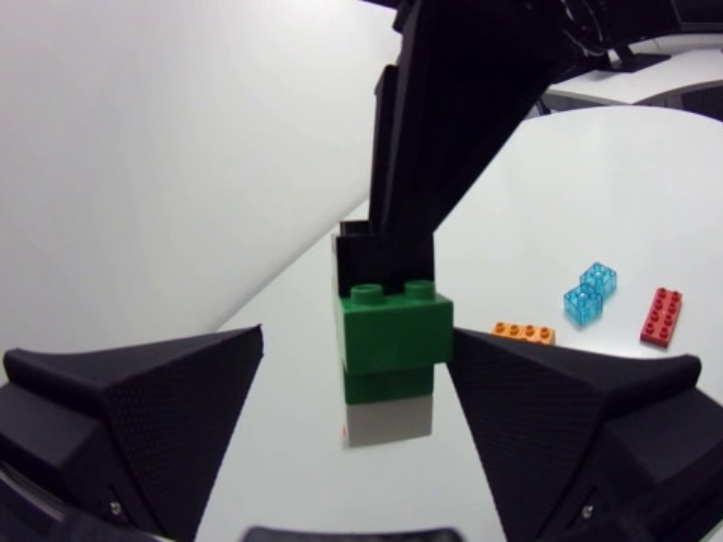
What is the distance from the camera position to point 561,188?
48.6cm

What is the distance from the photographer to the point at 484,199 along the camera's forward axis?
0.581 metres

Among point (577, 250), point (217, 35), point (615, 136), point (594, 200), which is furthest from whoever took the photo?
point (217, 35)

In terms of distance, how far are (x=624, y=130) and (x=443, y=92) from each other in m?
0.736

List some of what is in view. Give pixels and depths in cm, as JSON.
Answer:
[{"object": "green brick", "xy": [396, 339], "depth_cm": 9.4}]

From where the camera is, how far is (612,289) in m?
0.291

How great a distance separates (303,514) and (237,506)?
8.6 centimetres

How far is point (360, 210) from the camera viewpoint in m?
0.817

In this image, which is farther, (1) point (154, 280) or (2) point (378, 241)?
(1) point (154, 280)

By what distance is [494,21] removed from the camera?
0.069m

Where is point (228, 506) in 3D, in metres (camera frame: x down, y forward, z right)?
(0.258, 0.285, -0.139)

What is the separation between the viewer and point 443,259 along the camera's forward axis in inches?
19.42

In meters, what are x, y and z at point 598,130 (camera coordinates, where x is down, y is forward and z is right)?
(-0.298, 0.576, 0.531)

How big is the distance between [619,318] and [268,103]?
0.747 metres

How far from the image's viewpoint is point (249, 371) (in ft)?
0.334

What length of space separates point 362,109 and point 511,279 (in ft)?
2.180

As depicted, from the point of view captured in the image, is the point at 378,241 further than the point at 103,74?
No

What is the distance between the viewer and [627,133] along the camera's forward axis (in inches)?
19.94
